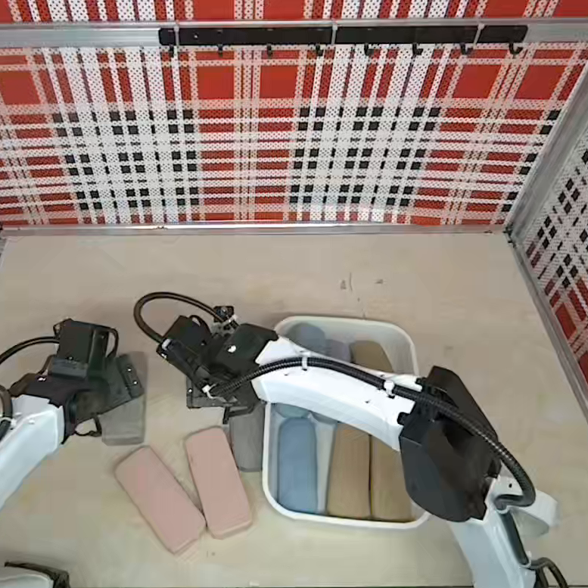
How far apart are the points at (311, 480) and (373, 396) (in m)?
0.37
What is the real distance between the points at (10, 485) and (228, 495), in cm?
40.1
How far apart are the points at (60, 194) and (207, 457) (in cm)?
67.6
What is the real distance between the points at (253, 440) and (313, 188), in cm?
59.2
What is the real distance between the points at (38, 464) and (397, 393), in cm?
37.1
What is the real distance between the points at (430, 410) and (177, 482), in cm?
45.0
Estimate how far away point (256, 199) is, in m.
1.26
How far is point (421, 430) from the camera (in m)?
0.50
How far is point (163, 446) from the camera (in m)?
0.92
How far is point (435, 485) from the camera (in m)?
0.51
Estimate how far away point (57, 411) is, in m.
0.60
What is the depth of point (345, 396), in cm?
55.1
